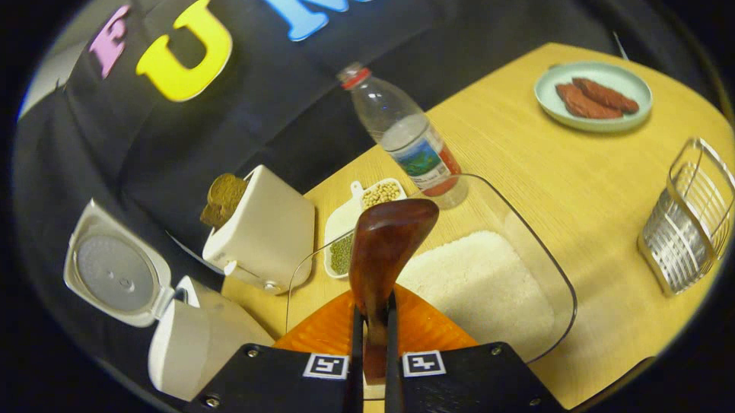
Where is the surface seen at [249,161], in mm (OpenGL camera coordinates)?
(-375, 153, -700)

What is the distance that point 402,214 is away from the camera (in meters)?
0.08

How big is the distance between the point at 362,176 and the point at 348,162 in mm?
228

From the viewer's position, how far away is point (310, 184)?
77.3 cm

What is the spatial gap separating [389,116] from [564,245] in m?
0.24

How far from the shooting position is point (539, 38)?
42.7cm

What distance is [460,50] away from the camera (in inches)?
19.64

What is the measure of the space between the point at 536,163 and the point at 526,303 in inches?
8.00

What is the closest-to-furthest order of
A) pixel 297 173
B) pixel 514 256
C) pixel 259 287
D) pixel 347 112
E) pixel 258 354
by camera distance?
pixel 258 354, pixel 514 256, pixel 259 287, pixel 347 112, pixel 297 173

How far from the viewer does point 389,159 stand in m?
0.49

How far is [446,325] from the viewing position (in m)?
0.10

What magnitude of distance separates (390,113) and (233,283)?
655 millimetres

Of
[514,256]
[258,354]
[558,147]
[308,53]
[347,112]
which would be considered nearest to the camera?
[258,354]

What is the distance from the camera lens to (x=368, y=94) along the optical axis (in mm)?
222

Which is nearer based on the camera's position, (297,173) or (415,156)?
(415,156)

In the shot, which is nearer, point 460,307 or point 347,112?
point 460,307

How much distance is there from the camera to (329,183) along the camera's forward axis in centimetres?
60.1

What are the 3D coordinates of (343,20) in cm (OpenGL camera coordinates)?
(-6.4, 52.7, -44.5)

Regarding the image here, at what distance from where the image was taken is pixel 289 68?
52.7cm

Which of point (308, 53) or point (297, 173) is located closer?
point (308, 53)

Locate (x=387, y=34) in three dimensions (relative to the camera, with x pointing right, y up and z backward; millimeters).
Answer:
(50, 493, -476)

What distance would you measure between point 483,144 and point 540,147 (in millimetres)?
102

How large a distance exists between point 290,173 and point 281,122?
0.19 m
